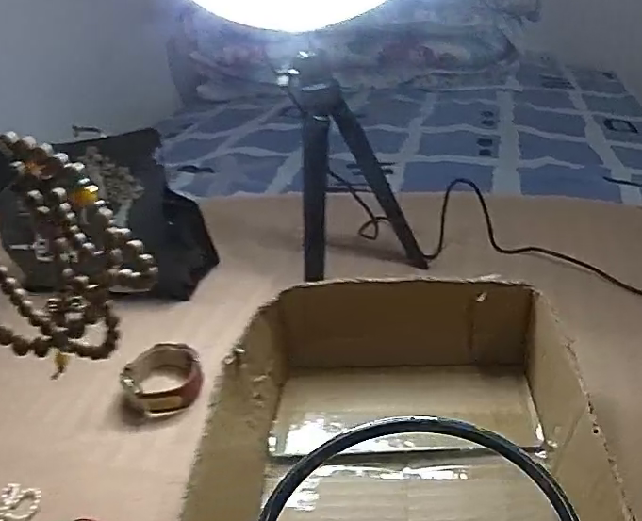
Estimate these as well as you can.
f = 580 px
In three-dimensional space, how far apart are pixel (485, 319) and pixel (16, 517)?
Looks like 313 mm.
Judging by depth only, is pixel (491, 49) nearer to the viewer than pixel (16, 517)? (yes/no)
no
What's the z-distance of pixel (485, 319) from the camera?
Roughly 340 mm from the viewpoint.
Based on this photo, what's the distance between pixel (215, 367) and pixel (511, 289)?
Estimated: 208 mm.
Pixel (535, 31) — depth?
Its depth is about 1426 mm.
how far is pixel (131, 193) from pixel (535, 31) in real life
It's about 1324 mm.
Estimate the camera's range to pixel (131, 193).
Around 471 mm.
